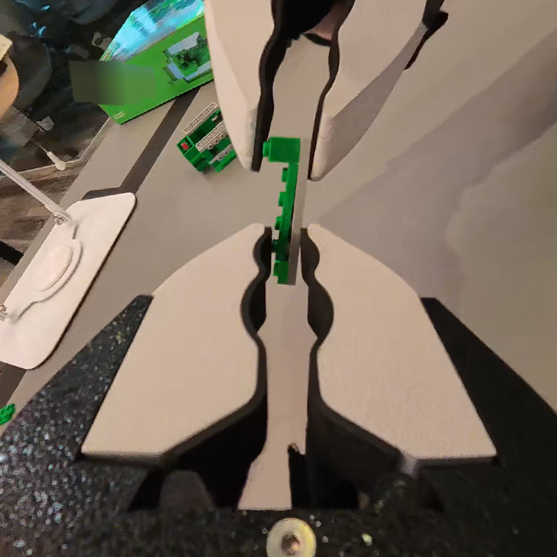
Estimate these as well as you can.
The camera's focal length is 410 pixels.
[INFO] larger camera distance the point at [260, 92] or the point at [503, 464]: point at [260, 92]
[INFO] more remote of the point at [267, 453] and the point at [22, 286]: point at [22, 286]
[INFO] the point at [481, 487] camera distance (centimeters): 6.0
